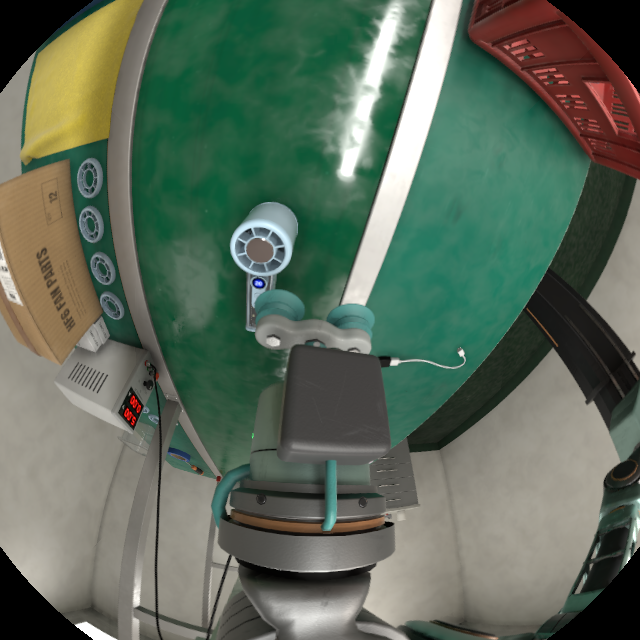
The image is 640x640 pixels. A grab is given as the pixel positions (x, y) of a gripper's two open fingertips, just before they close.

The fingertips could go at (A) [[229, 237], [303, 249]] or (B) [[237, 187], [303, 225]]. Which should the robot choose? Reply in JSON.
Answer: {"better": "A", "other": "slips"}

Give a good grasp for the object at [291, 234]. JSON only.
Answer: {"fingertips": [[233, 220], [299, 257]]}

